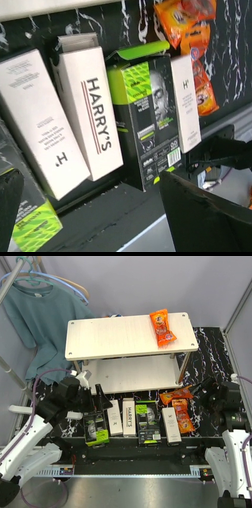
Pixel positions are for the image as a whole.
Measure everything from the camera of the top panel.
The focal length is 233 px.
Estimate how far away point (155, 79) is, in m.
0.322
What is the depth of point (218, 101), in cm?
53.7
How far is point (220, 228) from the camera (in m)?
0.080
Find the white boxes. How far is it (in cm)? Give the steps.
Position in the image: (38, 119)
Edge pixels: (11, 58), (67, 193)
Span in pixels = sqrt((67 - 11)^2 + (193 - 58)^2) = 146 px
Actual span ≈ 16.4 cm
Depth = focal length * actual span / span in pixels = 233 * 16.4 / 146 = 26.2 cm
